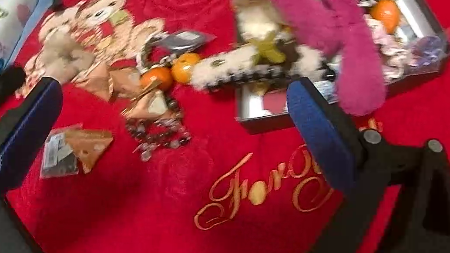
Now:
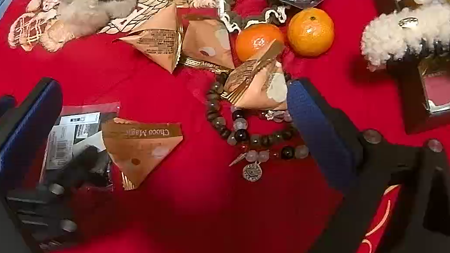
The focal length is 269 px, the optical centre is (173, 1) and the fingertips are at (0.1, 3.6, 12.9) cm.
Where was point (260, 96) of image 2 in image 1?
[143, 112]
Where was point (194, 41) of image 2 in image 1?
[116, 82]
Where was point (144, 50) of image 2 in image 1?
[90, 90]
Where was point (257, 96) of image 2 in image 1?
[141, 112]
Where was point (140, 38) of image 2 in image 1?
[87, 84]
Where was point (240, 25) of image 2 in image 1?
[148, 69]
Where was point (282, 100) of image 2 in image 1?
[161, 113]
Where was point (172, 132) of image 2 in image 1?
[105, 135]
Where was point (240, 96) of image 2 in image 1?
[131, 113]
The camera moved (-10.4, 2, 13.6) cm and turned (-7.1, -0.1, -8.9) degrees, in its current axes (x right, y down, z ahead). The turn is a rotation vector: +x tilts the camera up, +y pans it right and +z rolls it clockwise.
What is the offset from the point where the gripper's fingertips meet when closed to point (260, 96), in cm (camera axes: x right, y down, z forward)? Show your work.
Same point in image 1: (143, 112)
Lens distortion: too large to triangulate
Estimated depth ~ 15.6 cm
Right of the camera ~ 5.5 cm
Down from the camera ~ 6.0 cm
From the fingertips = (right, down, depth) - fingertips = (5.5, 6.0, 15.6) - (0.1, 3.6, 12.9) = (5.4, 2.4, 2.7) cm
Is that point where the fingertips would close? no
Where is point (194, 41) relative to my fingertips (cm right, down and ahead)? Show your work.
Same point in image 1: (116, 82)
Lens distortion: too large to triangulate
Estimated depth ~ 21.0 cm
Right of the camera = (x - centre x) * depth / focal length = (194 - 173) * 21.0 / 269 = 1.6 cm
Down from the camera = (y - centre y) * depth / focal length = (41 - 1) * 21.0 / 269 = 3.1 cm
From the fingertips = (right, down, depth) - fingertips = (1.6, 3.1, 21.0) - (0.1, 3.6, 12.9) = (1.5, -0.5, 8.1) cm
Is that point where the fingertips would close? no
